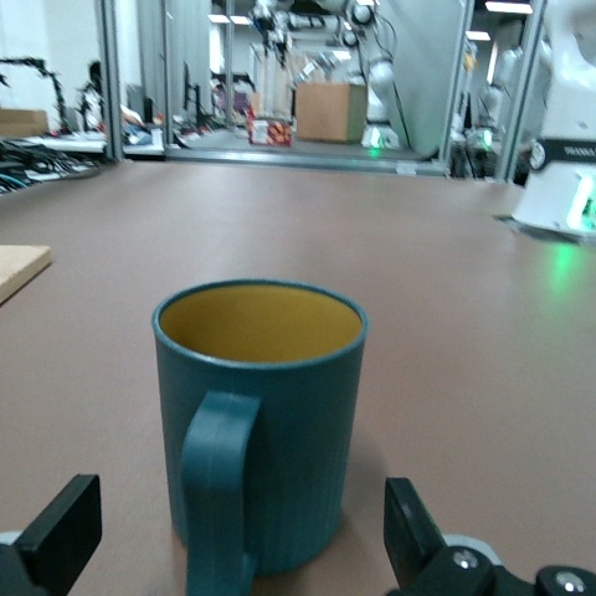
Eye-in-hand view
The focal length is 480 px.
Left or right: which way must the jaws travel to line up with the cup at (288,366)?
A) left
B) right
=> B
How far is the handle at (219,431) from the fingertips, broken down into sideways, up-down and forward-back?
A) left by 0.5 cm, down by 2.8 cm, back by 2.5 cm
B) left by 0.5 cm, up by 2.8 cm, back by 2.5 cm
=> B
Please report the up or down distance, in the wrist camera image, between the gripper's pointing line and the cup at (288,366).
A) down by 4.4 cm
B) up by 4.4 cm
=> B
